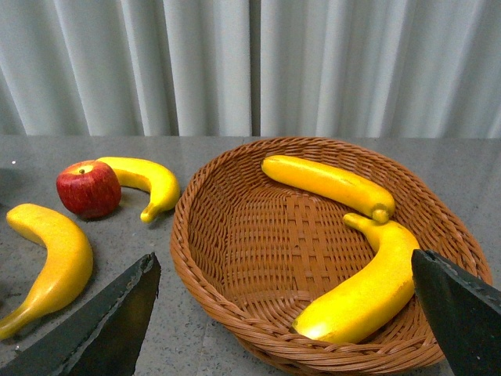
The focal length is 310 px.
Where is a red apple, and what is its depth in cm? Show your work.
Position in the image: (89, 191)
Endpoints: (80, 162), (98, 217)
Size in the image = sqrt((98 - 80)^2 + (217 - 162)^2) = 58 px
True size ≈ 7.2 cm
Depth = focal length * true size / size in the image = 310 * 7.2 / 58 = 38.5 cm
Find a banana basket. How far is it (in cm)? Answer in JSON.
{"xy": [260, 246], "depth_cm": 33.0}
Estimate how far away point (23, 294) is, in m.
0.29
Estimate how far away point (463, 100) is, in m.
0.63
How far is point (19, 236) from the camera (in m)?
0.37
